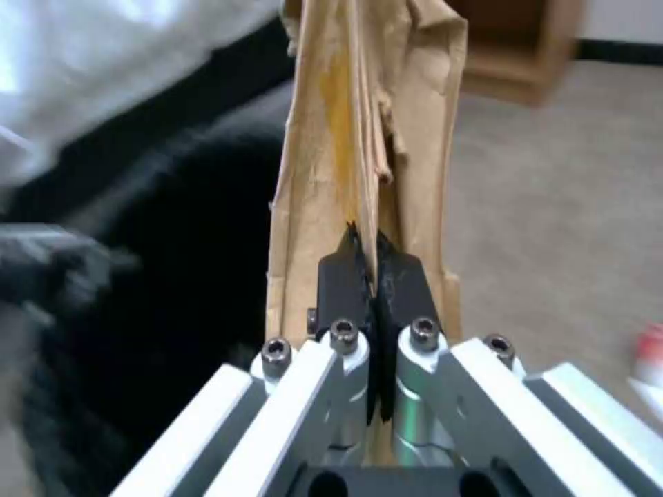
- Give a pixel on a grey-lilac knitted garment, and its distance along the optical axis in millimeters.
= can't see any grey-lilac knitted garment
